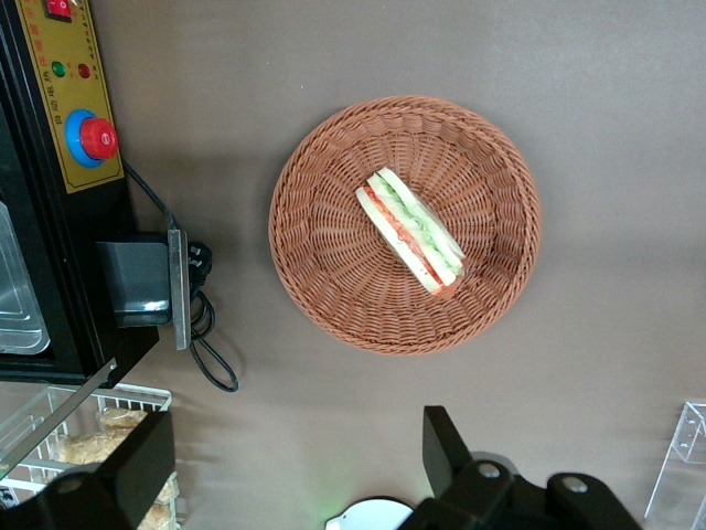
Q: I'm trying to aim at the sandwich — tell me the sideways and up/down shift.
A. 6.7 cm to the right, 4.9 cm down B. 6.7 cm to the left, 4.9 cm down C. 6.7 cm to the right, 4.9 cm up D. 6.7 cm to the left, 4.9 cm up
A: C
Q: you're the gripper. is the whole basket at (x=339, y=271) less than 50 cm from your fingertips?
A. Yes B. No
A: A
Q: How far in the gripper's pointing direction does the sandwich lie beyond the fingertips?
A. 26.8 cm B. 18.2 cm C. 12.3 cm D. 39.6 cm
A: A
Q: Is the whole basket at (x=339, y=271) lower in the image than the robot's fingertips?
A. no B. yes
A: A
